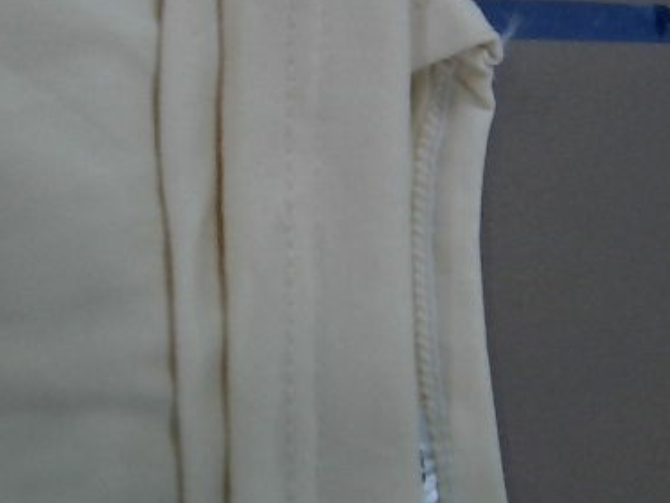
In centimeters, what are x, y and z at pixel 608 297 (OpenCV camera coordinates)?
(6.3, 1.0, 19.2)

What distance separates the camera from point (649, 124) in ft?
0.66

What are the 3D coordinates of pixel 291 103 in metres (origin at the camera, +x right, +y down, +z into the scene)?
(-0.008, -0.029, 0.160)

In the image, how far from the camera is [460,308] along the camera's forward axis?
178 millimetres

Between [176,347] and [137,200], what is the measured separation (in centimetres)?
2.8

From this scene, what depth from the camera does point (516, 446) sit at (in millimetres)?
183

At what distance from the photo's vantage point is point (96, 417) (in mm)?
148

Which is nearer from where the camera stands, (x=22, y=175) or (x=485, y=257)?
(x=22, y=175)

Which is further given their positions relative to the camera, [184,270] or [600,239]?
[600,239]

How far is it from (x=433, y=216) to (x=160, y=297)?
0.06m

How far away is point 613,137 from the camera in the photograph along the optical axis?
197 millimetres

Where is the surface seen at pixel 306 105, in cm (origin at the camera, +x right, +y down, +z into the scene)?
(-0.6, -2.9, 16.1)

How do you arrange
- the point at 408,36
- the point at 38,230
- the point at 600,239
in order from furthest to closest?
the point at 600,239 → the point at 408,36 → the point at 38,230

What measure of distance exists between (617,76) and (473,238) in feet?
0.19

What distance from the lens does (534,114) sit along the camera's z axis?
0.19m

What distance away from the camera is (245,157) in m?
0.16

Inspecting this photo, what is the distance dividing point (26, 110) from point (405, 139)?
72 millimetres

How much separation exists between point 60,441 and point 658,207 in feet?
0.47

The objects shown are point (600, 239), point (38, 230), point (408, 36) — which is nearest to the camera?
point (38, 230)

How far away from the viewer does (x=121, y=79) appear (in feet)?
0.50

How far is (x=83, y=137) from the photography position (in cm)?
15.0

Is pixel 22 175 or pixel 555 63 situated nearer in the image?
pixel 22 175

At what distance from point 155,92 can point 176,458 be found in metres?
0.07
